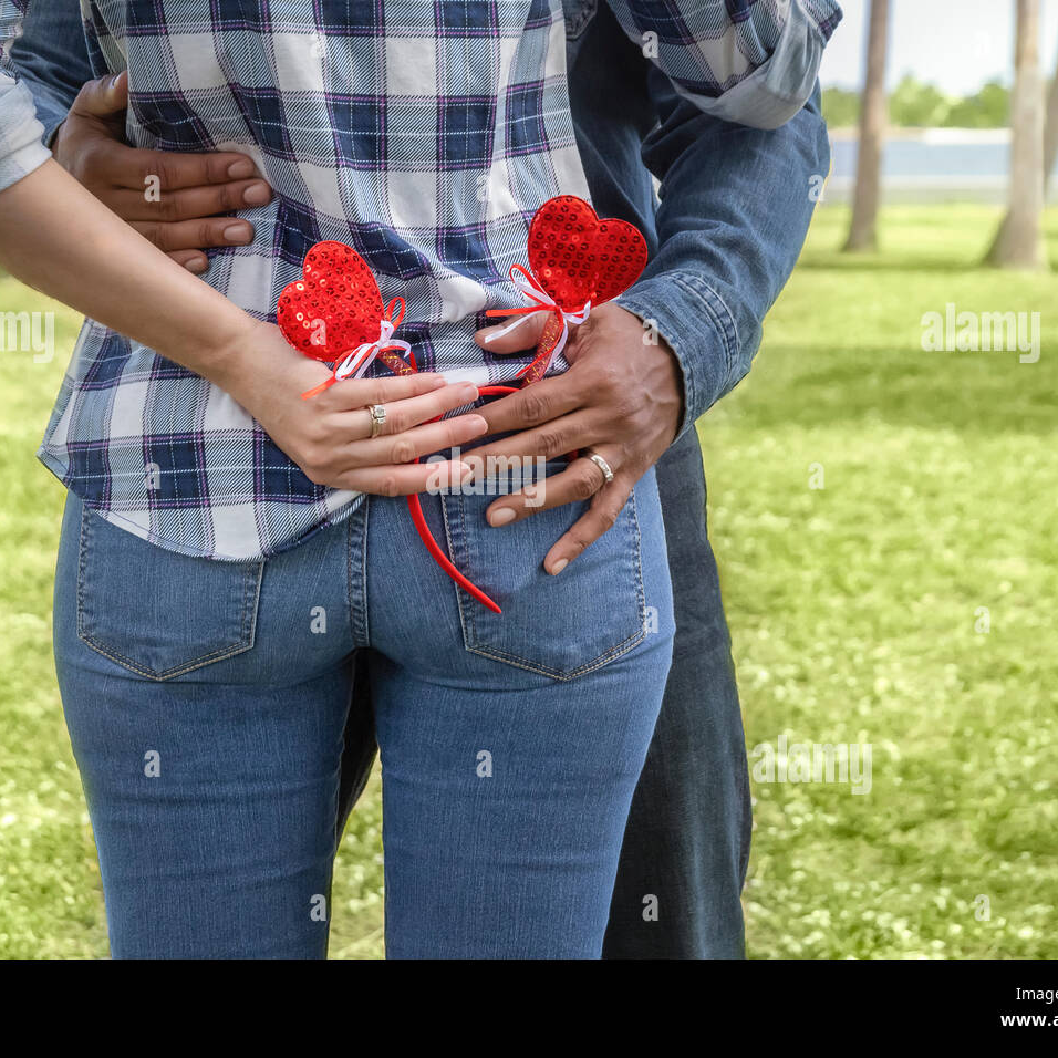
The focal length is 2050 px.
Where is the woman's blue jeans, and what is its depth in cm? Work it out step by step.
Pixel: (448, 724)
Edges: (73, 746), (656, 707)
Size in pixels = sqrt((656 - 73)^2 + (746 - 707)^2) = 584 px
Actual size ≈ 36.5 cm
Distance from the camera = focal length * actual size / size in pixels = 2050 * 36.5 / 584 = 128.1 cm
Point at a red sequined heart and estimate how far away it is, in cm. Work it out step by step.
Pixel: (331, 304)
Edges: (313, 359), (348, 247)
Size in pixels = sqrt((348 - 313)^2 + (359 - 247)^2) = 117 px
Actual size ≈ 7.0 cm
Distance from the camera = focal length * actual size / size in pixels = 2050 * 7.0 / 117 = 122.6 cm
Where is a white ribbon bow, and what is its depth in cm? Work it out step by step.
Pixel: (542, 306)
Edges: (510, 281), (568, 330)
Size in pixels = sqrt((568 - 510)^2 + (330 - 281)^2) = 76 px
Actual size ≈ 4.7 cm
Distance from the camera = focal length * actual size / size in pixels = 2050 * 4.7 / 76 = 126.8 cm
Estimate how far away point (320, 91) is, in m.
1.212
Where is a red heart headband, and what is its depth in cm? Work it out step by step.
Pixel: (371, 324)
Edges: (299, 350), (644, 252)
Size in pixels = sqrt((644 - 299)^2 + (350 - 252)^2) = 359 px
Actual size ≈ 22.3 cm
Distance from the camera = focal length * actual size / size in pixels = 2050 * 22.3 / 359 = 127.3 cm
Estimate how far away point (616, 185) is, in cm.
149.4
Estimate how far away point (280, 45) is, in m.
1.195
